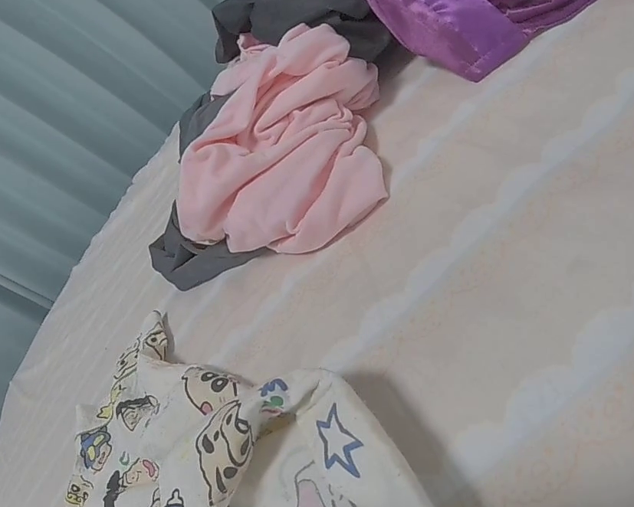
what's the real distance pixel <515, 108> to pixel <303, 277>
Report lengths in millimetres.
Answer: The distance is about 154 mm.
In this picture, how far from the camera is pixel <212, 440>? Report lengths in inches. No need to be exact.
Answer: Maybe 6 in.
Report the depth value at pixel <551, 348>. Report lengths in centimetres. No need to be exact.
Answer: Close to 12 cm.
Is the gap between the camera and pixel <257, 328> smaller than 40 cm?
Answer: Yes
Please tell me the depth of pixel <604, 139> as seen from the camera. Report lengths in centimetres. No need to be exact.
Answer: Looks like 16 cm.
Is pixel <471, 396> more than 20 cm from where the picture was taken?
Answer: No
